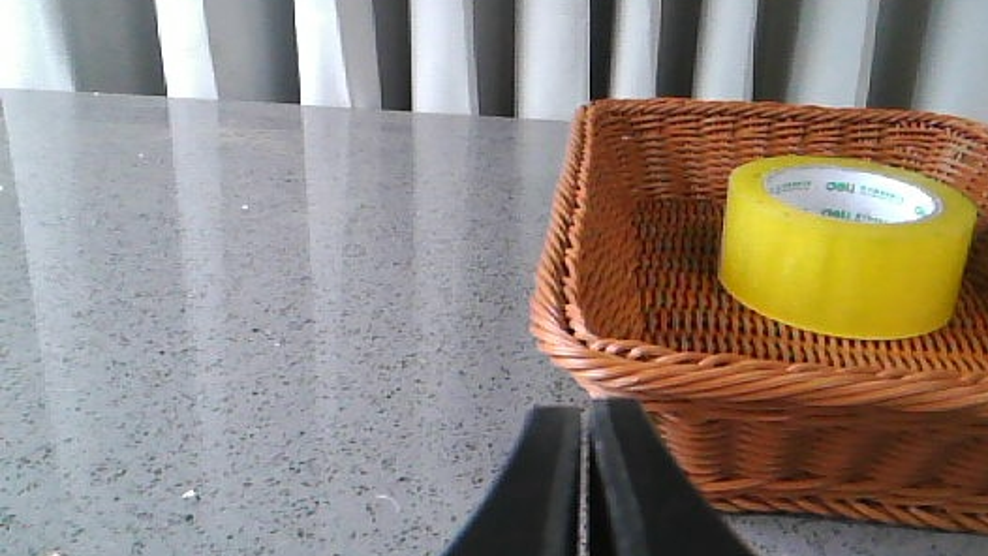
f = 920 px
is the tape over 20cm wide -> no
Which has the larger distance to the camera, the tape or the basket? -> Comparing how far the tape and the basket are from the camera, the farther is the tape.
